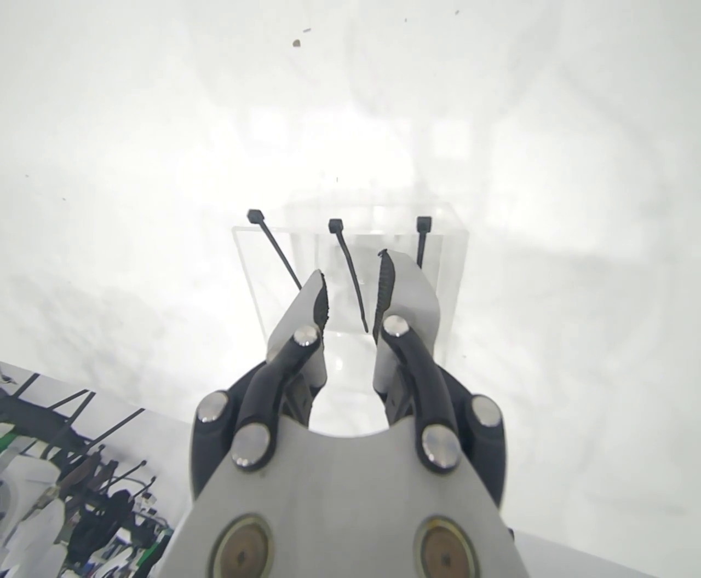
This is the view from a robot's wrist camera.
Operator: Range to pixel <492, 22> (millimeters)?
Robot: about 84 millimeters
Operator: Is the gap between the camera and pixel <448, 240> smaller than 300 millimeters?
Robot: yes
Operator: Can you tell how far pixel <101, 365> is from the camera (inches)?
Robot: about 11.2 inches
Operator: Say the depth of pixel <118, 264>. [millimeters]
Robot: about 191 millimeters
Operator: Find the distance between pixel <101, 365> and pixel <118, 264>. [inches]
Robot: about 7.2 inches
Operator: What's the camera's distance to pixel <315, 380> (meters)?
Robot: about 0.079 meters
